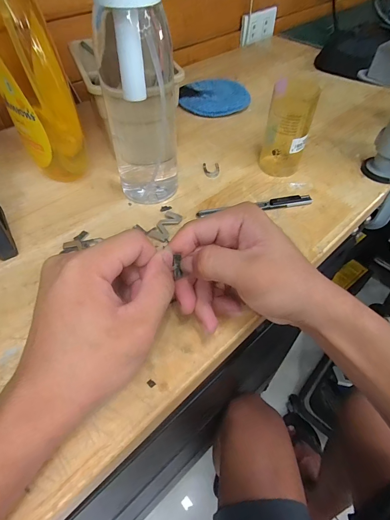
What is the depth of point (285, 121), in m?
0.353
